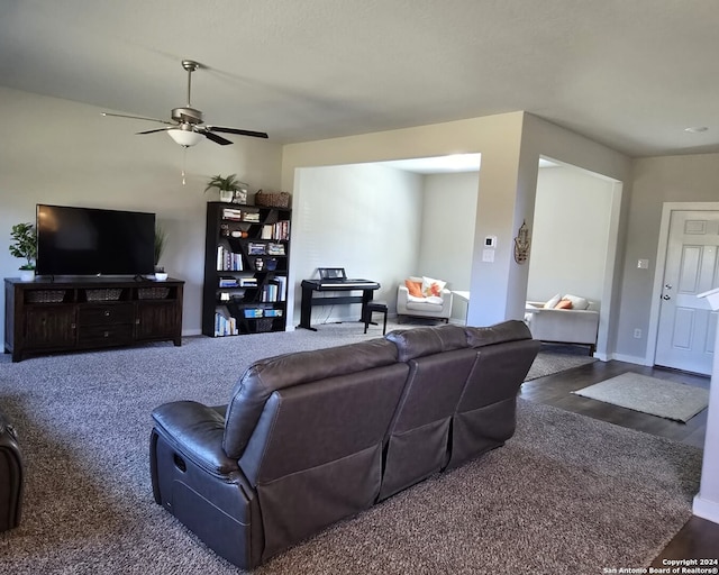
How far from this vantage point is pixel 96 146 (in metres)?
5.56

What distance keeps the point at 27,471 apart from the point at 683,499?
3.52 metres

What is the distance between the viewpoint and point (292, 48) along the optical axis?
3492 mm

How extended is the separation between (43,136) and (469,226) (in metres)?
6.21

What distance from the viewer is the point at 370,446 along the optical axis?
7.67 ft

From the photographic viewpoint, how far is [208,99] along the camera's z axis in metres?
4.91

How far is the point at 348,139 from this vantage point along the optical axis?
636 cm

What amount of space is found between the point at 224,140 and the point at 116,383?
7.20 ft

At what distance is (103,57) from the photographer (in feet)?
12.8

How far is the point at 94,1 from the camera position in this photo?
116 inches

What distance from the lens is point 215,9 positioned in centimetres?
296

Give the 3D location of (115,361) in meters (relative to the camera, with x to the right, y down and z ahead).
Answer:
(-2.36, 0.71, 5.02)

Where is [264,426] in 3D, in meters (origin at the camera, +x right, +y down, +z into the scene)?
(-0.34, 0.50, 1.86)

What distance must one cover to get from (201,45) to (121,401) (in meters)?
2.61

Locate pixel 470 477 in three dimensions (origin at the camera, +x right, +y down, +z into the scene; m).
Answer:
(0.62, 1.07, 2.93)

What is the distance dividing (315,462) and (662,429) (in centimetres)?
322

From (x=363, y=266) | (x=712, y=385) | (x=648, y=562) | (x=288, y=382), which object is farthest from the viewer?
(x=363, y=266)

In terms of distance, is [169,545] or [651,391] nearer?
[169,545]

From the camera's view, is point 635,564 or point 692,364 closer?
point 635,564

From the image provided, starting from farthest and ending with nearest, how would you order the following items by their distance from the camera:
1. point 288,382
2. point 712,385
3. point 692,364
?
point 692,364 > point 712,385 > point 288,382

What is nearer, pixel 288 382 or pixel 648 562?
pixel 288 382

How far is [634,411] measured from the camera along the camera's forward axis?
14.6 ft

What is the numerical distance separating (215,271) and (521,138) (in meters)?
3.85
